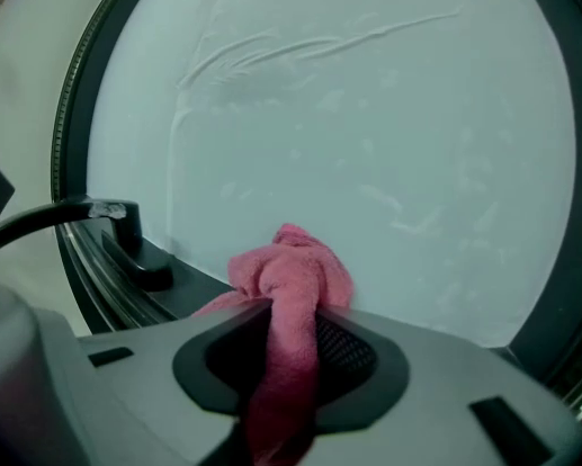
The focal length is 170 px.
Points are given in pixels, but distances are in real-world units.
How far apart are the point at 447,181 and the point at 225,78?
0.558ft

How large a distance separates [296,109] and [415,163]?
80mm

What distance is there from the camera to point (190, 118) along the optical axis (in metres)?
0.111

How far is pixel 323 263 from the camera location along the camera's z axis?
0.111m

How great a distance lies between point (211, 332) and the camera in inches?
2.54

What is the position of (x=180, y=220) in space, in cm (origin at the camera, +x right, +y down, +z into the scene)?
(-10.0, -1.0, 13.8)

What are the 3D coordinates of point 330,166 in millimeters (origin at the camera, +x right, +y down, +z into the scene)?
(24, -40, 95)

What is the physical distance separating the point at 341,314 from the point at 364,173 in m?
0.081

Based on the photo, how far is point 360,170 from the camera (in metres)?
0.091

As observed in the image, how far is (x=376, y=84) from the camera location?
7.3cm

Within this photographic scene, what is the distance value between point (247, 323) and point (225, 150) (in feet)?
0.367

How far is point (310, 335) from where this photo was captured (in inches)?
3.51

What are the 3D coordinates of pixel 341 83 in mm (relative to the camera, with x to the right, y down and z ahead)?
(31, -90, 79)

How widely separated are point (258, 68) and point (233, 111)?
0.037 m

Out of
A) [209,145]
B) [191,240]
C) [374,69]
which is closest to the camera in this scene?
[374,69]

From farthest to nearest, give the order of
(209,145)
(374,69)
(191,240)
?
1. (191,240)
2. (209,145)
3. (374,69)

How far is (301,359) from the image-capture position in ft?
0.280

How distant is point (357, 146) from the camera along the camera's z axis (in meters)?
0.088

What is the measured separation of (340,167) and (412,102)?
61mm

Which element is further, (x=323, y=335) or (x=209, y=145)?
(x=209, y=145)

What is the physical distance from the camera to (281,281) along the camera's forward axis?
0.334 ft

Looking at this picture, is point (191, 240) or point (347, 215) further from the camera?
point (191, 240)

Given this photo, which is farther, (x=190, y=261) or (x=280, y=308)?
(x=190, y=261)
